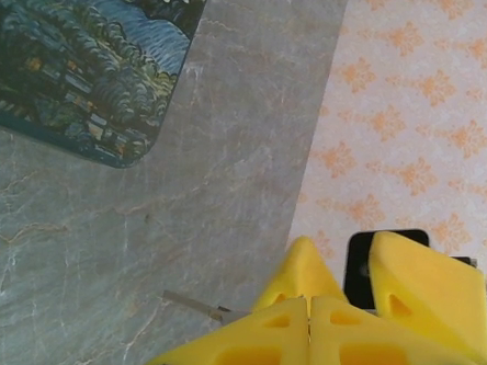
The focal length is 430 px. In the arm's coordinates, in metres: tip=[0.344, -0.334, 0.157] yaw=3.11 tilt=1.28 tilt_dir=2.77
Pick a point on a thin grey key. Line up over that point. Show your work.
Thin grey key: pixel (192, 306)
Going straight down, the gripper lands: left of the image
Gap right in the image ≈ 0.093 m
Gap up in the image ≈ -0.250 m
Image right, in the arm's axes = (cos(yaw), sin(yaw)) = (cos(3.11), sin(3.11)) = (-1.000, 0.032)
Image up, in the arm's axes = (-sin(yaw), cos(yaw)) = (-0.032, -1.000)
Move = gap right × image right + gap up × image up = 0.093 × (-1.000, 0.032) + (-0.250) × (-0.032, -1.000) = (-0.085, 0.253) m
New position = tip + move = (0.344, -0.334) + (-0.085, 0.253) = (0.259, -0.081) m
Distance to move = √((-0.085)² + 0.253²) = 0.267 m
Lined up to begin with (within 0.02 m)? 0.267 ≥ 0.02, so no
